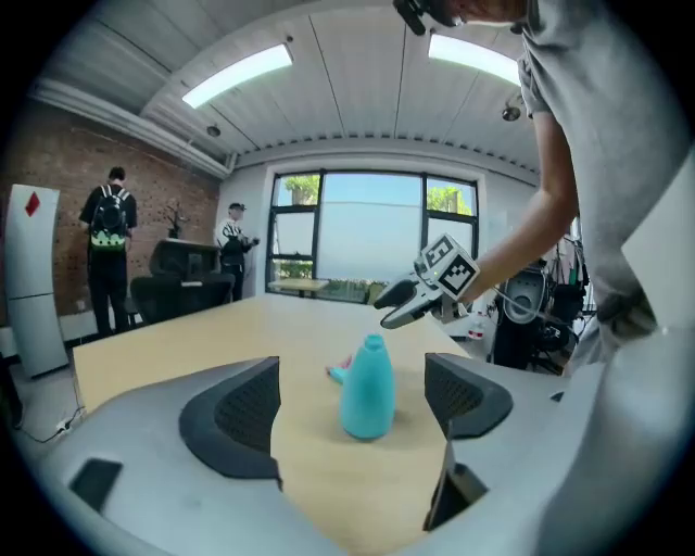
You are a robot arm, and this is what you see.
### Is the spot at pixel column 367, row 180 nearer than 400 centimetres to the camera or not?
Yep

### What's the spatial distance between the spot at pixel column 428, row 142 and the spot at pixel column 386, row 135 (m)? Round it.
0.63 metres

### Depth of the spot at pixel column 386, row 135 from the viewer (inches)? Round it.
76 inches

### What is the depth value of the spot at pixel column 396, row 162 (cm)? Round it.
210 centimetres

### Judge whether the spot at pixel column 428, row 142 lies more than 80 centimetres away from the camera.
Yep

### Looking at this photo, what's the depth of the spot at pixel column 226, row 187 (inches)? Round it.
96 inches

